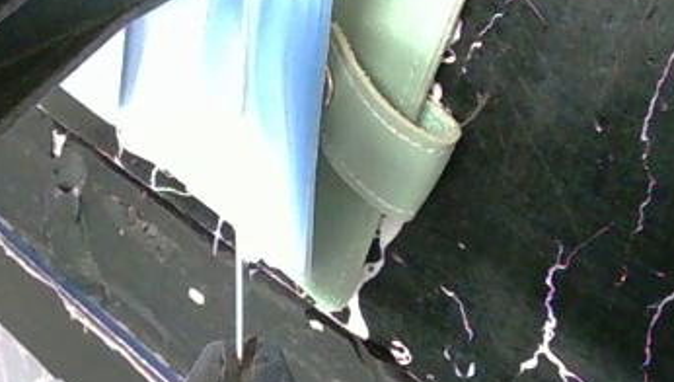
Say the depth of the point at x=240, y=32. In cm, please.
18.0
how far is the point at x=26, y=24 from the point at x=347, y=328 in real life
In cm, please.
10.4
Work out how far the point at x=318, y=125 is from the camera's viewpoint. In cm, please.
17.6
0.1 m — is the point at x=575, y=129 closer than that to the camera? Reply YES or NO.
NO
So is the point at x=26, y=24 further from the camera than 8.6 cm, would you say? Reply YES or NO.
YES
